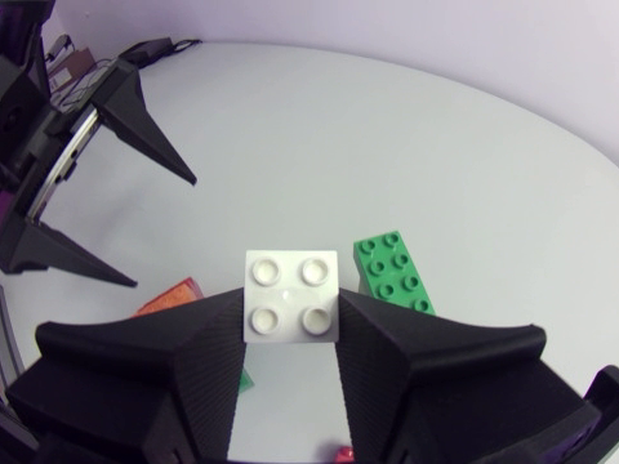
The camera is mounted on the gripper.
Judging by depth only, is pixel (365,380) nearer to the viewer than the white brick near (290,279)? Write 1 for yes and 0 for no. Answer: 1
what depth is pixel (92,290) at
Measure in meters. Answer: approximately 0.30 meters
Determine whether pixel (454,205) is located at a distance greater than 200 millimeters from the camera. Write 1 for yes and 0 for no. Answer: 1
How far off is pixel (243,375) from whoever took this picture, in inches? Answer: approximately 9 inches
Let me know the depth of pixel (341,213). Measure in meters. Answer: approximately 0.33 meters
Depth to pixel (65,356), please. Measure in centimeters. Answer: approximately 3 centimeters
